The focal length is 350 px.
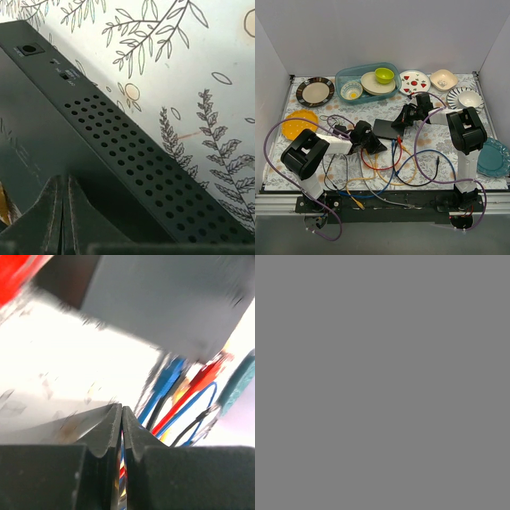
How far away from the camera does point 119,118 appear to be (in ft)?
0.477

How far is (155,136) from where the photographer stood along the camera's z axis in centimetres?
14.0

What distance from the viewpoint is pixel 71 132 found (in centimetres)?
13.5

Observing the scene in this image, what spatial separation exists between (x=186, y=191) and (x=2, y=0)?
6.15 inches

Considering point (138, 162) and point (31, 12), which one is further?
point (31, 12)

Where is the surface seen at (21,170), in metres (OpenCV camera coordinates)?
(-0.059, 0.024, 0.188)

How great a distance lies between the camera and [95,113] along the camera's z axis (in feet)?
0.469

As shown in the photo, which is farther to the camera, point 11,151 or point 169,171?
point 11,151

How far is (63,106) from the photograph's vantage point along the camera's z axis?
14.0 centimetres

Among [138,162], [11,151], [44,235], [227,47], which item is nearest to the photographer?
[44,235]

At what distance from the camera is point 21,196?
0.199 metres

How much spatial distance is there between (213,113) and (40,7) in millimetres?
106

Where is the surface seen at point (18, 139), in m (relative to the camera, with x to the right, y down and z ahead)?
(-0.057, 0.006, 0.178)

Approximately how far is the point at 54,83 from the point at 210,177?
0.074 m

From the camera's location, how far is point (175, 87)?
0.126 metres

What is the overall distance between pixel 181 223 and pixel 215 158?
0.025 metres

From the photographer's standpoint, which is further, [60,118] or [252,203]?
[60,118]

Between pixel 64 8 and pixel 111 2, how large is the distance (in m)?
0.033

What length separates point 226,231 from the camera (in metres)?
0.118

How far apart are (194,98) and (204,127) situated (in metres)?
0.010

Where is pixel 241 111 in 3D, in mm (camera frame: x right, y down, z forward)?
(33, -5, 111)

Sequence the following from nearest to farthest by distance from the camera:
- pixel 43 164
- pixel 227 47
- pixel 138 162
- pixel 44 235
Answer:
pixel 44 235 < pixel 227 47 < pixel 138 162 < pixel 43 164

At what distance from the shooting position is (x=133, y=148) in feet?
0.439
